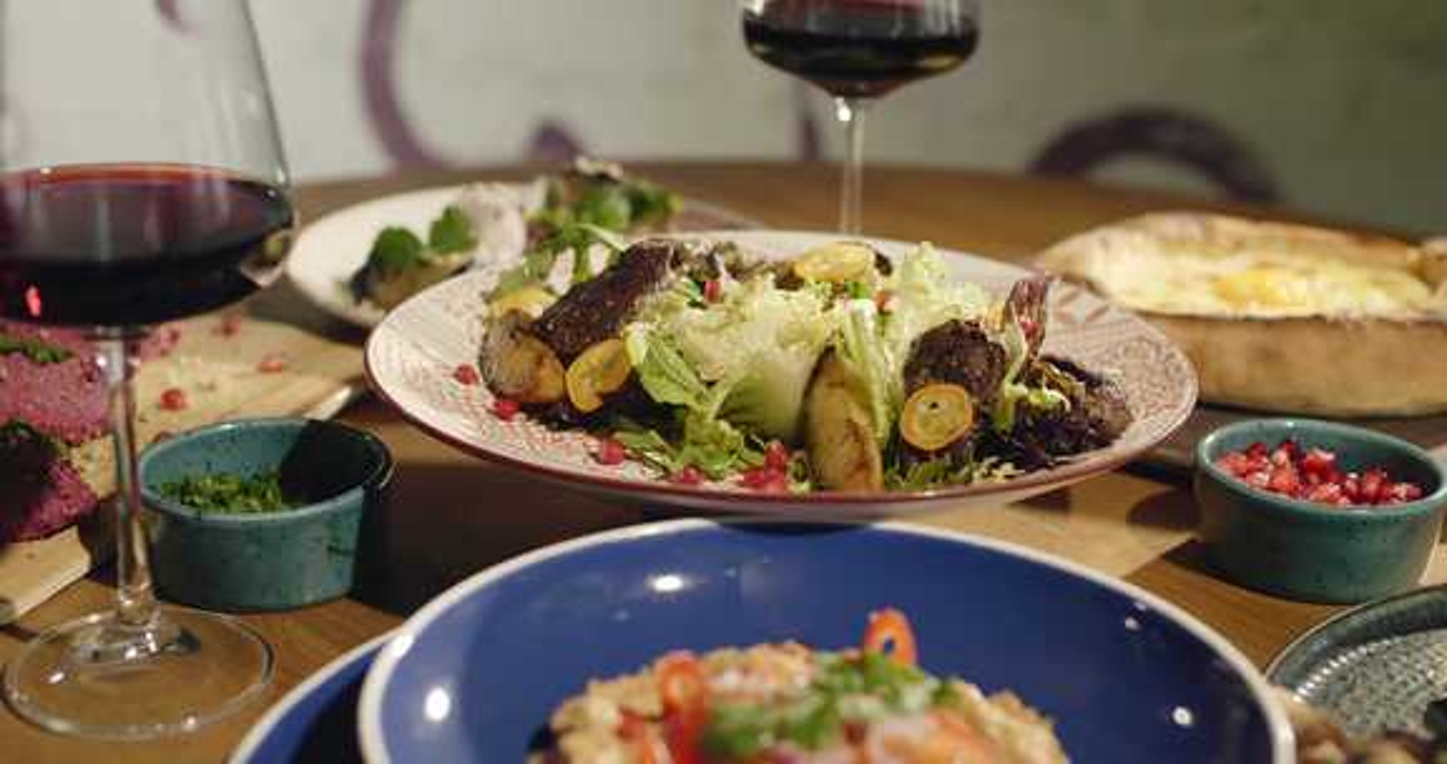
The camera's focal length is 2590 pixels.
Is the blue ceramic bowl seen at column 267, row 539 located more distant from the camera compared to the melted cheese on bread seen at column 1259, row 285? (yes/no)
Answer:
no
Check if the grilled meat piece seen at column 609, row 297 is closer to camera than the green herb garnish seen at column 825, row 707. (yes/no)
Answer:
no
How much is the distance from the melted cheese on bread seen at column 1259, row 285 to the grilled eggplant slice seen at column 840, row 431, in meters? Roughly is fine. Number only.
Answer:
0.33
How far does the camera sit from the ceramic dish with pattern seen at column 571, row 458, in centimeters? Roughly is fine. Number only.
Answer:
83
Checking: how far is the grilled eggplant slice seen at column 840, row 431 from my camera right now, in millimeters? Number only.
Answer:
827
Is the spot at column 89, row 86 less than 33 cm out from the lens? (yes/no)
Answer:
no
